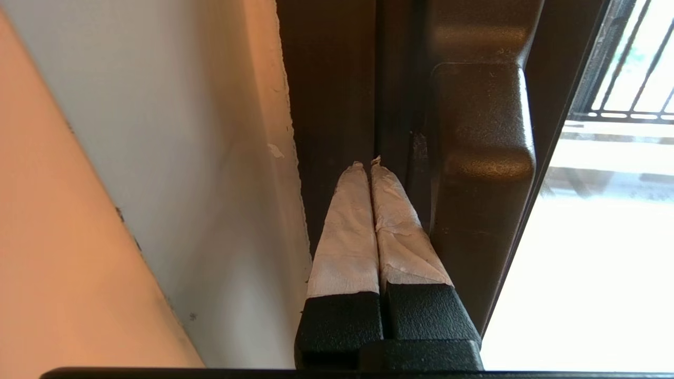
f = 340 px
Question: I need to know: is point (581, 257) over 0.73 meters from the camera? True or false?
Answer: true

